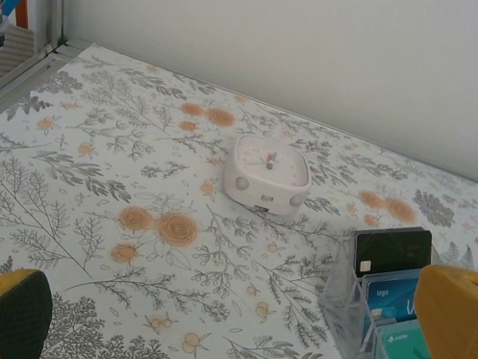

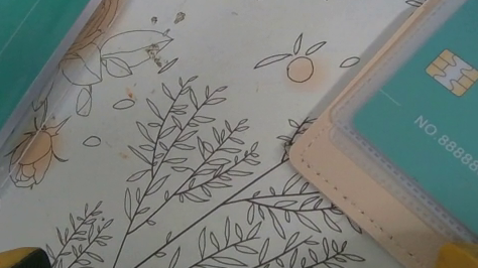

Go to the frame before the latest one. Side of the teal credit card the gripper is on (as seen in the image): left
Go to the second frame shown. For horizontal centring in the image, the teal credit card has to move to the left.
